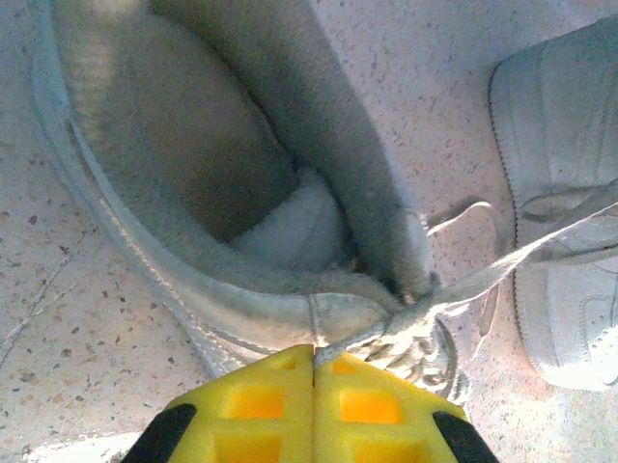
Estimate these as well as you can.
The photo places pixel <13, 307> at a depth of 139 millimeters.
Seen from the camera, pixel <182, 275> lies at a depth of 127 millimeters.
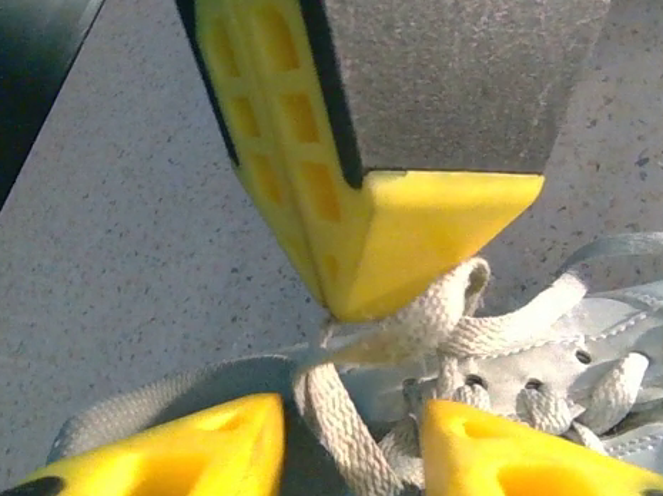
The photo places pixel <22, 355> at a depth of 376 millimeters.
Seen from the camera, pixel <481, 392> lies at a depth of 117 millimeters.
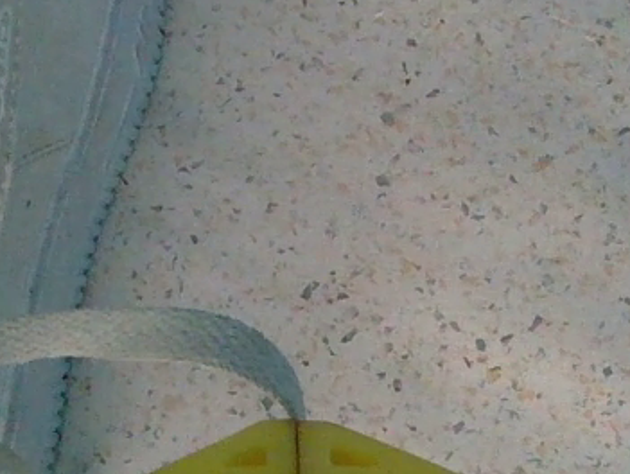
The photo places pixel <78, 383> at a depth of 195 millimeters.
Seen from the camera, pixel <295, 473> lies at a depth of 76 millimeters.
